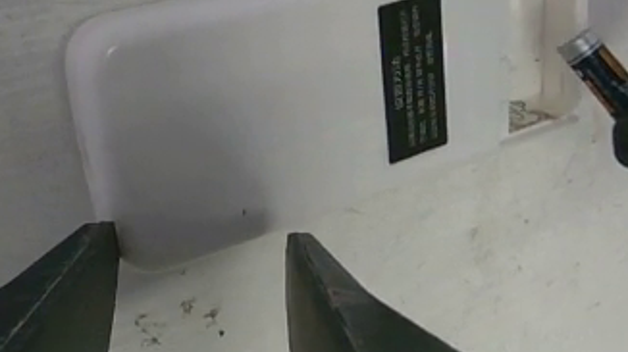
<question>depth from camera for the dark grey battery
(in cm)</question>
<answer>18.6 cm.</answer>
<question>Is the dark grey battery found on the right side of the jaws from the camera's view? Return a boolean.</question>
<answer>True</answer>
